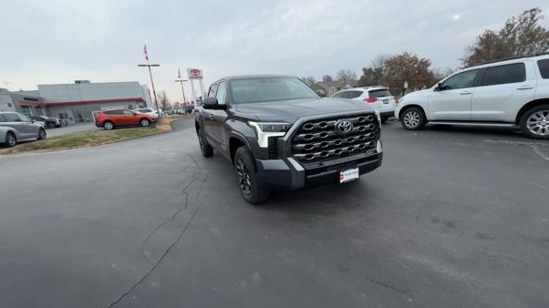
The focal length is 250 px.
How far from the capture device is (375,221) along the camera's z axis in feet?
9.48

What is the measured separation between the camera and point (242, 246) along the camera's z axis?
2.60 meters

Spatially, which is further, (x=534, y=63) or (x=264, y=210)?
(x=534, y=63)

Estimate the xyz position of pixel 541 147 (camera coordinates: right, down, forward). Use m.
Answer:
(5.76, -0.14, 5.32)

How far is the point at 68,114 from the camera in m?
45.5

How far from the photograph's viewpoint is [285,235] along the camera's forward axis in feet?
9.00

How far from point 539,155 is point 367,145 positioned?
166 inches

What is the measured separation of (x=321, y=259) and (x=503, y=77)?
716 centimetres

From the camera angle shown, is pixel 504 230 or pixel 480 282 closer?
pixel 480 282

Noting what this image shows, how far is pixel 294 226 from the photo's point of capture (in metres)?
2.92

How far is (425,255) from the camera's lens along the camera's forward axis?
228 centimetres

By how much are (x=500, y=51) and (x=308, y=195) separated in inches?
1251

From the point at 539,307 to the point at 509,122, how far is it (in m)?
6.31

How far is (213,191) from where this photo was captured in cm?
418

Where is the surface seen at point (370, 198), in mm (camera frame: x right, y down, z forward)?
(1370, 633, 3485)

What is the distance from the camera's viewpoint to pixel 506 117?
20.2ft

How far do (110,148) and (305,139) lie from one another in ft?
32.2

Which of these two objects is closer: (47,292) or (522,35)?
(47,292)

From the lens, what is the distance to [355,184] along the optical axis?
13.1 feet

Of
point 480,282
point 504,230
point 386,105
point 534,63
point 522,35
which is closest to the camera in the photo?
point 480,282

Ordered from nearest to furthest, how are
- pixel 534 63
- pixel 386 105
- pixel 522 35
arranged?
pixel 534 63
pixel 386 105
pixel 522 35

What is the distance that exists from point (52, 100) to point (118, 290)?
196 feet

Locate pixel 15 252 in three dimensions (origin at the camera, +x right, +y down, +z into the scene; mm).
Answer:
(-2919, 1116, 2735)
